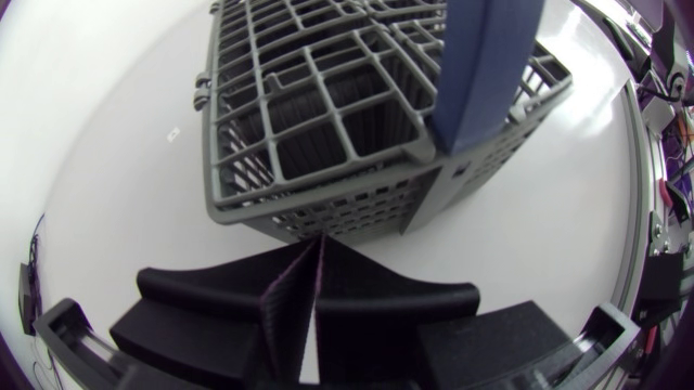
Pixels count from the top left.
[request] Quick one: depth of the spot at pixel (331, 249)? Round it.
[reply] Approx. 8 cm.
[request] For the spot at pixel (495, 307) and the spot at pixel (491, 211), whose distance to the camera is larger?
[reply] The spot at pixel (491, 211).
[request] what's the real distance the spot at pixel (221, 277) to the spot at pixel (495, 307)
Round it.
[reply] Approx. 18 cm.
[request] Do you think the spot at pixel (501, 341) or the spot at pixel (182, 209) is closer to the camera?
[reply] The spot at pixel (501, 341).
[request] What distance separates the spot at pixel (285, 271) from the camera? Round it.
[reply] Approx. 6 cm.
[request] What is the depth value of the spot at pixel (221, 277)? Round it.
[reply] Approx. 5 cm.
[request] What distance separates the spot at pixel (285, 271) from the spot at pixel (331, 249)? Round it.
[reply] Approx. 3 cm.
